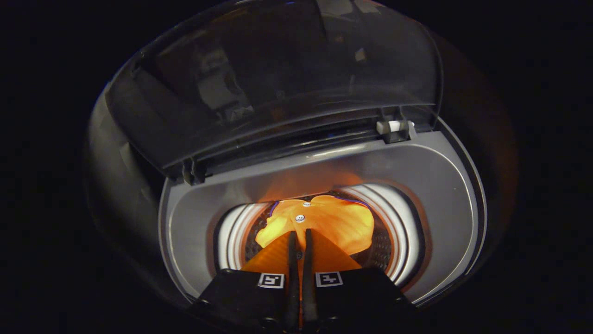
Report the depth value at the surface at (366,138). 4.8 inches
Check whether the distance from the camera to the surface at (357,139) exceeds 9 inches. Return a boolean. false
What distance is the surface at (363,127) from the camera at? 4.9 inches
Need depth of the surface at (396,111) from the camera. 4.2 inches
